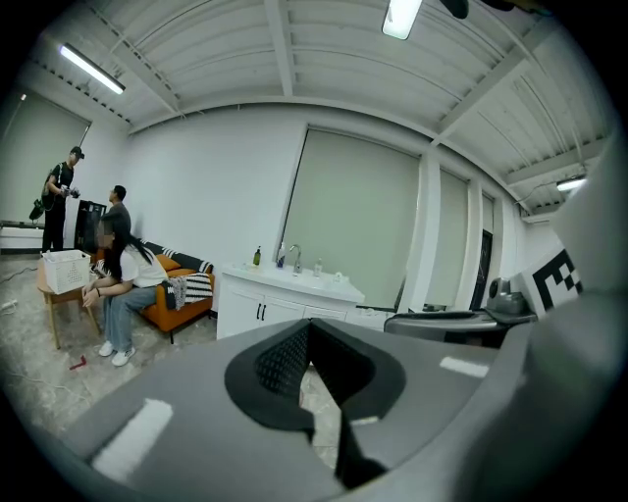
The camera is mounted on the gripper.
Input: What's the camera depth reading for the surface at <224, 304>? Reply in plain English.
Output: Maybe 1.0 m.
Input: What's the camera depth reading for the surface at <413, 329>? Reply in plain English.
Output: Maybe 0.1 m.
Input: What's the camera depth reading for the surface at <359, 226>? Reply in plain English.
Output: Maybe 1.6 m.
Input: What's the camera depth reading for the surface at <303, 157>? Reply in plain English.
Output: Maybe 1.6 m.
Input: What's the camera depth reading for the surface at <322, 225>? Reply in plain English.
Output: Maybe 1.6 m.
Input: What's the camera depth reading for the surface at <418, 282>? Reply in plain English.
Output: Maybe 1.5 m.
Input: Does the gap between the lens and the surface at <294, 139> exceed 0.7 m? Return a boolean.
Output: True
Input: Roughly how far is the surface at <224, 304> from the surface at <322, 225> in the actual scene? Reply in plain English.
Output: approx 1.2 m
